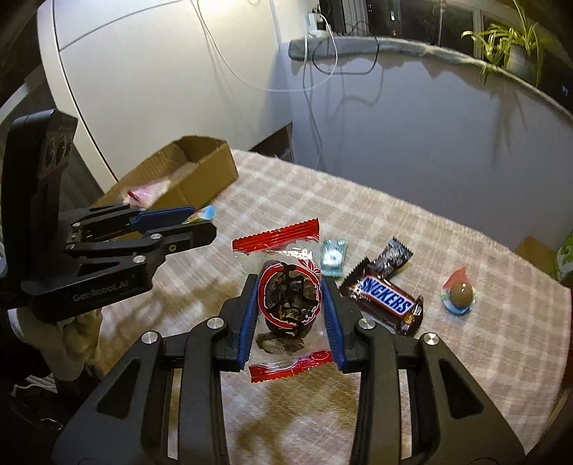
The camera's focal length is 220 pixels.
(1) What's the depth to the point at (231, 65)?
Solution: 48.3 centimeters
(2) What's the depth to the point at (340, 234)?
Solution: 24.2 centimeters
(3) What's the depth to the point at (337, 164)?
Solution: 80.7 centimeters
